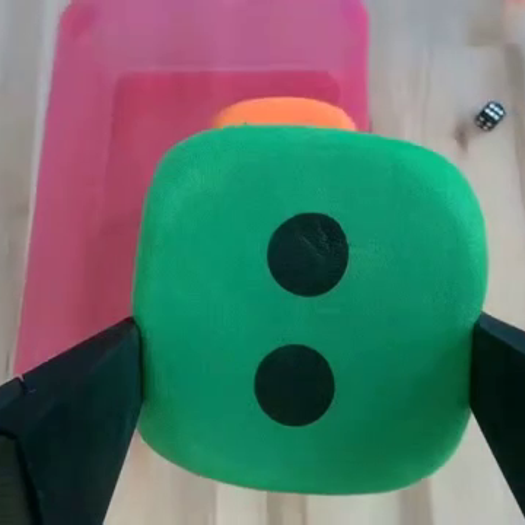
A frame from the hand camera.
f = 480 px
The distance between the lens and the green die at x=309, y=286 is 9.9 centimetres.
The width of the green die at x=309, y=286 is 7.0 centimetres.
